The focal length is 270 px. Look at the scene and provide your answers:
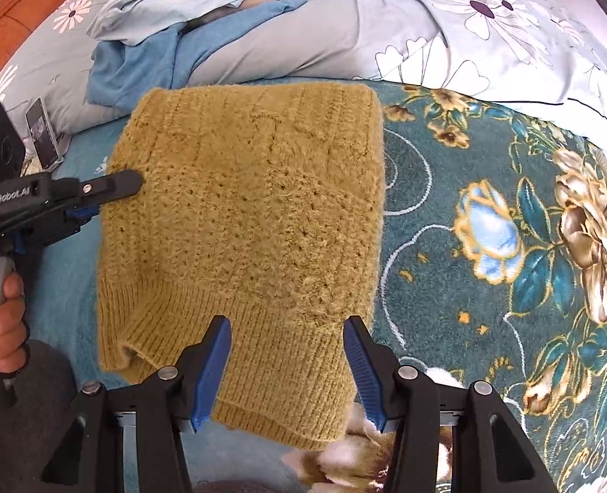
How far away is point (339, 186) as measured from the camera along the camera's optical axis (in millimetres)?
148

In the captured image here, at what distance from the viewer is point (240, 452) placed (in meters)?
0.162

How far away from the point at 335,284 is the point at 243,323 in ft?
0.195

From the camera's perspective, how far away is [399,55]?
21.2 centimetres

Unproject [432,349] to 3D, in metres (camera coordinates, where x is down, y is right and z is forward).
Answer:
(0.070, 0.089, 0.159)

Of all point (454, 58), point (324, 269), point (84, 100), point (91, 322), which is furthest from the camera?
point (84, 100)

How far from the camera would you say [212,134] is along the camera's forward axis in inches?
6.23

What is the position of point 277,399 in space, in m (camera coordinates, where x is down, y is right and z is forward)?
(0.088, -0.014, 0.137)

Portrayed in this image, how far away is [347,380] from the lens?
0.134 m

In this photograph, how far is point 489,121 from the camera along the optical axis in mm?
202

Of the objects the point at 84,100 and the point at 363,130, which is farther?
the point at 84,100

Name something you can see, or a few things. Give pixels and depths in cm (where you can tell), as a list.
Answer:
- ribbed hem [269, 372]: 14.1 cm
- quilt [483, 41]
- bed [483, 163]: 19.4 cm
- mustard sweater [252, 224]: 15.4 cm
- blanket [483, 224]: 17.9 cm

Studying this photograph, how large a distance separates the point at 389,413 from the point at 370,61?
290 millimetres

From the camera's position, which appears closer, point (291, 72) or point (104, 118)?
point (291, 72)

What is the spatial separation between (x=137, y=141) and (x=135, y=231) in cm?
6.6

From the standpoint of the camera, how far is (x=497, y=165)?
0.191 m

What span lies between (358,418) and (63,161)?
634 mm

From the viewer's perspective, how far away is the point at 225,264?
15.7cm
